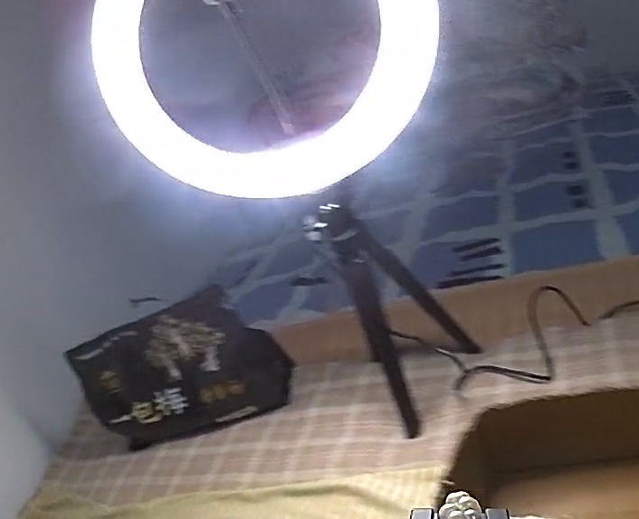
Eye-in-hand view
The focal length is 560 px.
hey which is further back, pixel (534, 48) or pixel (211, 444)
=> pixel (534, 48)
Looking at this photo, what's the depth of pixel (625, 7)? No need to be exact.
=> 50 in
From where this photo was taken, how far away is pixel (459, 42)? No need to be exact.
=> 40 in
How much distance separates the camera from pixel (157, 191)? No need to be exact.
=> 42 in
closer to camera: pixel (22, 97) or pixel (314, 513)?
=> pixel (314, 513)
